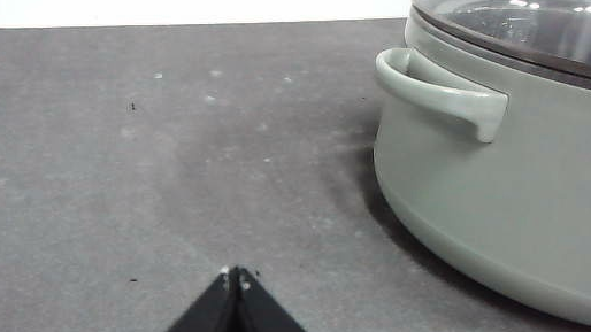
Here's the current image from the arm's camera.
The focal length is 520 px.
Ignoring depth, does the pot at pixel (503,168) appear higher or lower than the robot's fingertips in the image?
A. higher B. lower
A
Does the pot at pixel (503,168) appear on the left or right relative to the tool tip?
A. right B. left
A
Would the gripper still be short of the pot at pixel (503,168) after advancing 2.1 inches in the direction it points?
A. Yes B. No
A
